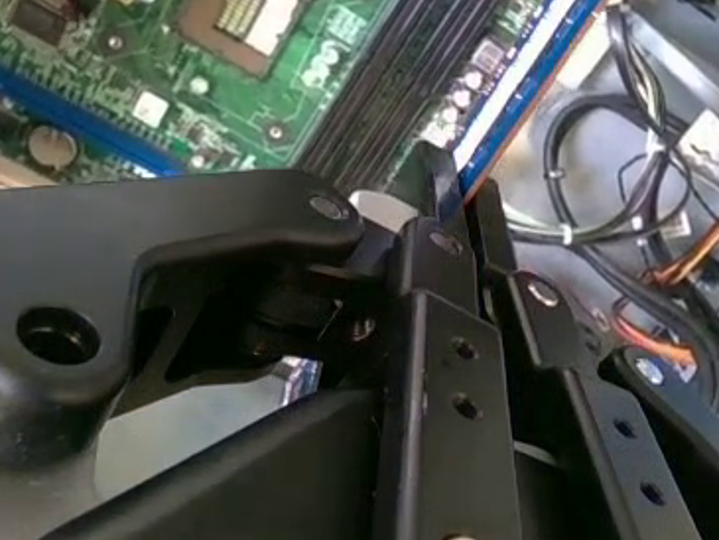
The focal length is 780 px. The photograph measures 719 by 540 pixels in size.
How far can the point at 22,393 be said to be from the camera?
2.60 inches

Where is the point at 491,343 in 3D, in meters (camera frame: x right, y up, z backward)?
(0.017, -0.009, -0.098)

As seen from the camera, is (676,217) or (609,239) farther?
(676,217)

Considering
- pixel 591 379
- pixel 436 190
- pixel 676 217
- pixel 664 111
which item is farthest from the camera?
pixel 676 217

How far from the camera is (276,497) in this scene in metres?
0.071

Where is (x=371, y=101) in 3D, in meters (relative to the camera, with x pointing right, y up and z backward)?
(0.005, 0.072, -0.328)

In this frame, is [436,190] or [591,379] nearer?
[591,379]

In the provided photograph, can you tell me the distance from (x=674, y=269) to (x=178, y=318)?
10.94 inches

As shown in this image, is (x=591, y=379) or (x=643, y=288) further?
(x=643, y=288)

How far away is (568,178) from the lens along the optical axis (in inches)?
14.20

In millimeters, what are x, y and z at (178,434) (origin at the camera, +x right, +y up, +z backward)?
(-79, -72, -352)

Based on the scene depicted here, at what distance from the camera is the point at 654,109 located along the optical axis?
29.9 centimetres

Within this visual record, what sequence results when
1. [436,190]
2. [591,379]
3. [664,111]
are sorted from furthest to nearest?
[664,111] → [436,190] → [591,379]

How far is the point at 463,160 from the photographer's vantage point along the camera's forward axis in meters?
0.157

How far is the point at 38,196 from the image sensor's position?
0.086 m

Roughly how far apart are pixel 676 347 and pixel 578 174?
9.1 centimetres

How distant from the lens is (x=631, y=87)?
286mm

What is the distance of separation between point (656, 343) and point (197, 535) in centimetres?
31.6

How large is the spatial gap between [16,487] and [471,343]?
0.051 metres

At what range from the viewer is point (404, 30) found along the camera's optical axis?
1.023ft

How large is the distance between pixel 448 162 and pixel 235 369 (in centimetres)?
7.2

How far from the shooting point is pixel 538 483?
8.7cm

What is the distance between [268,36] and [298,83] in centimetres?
2.4
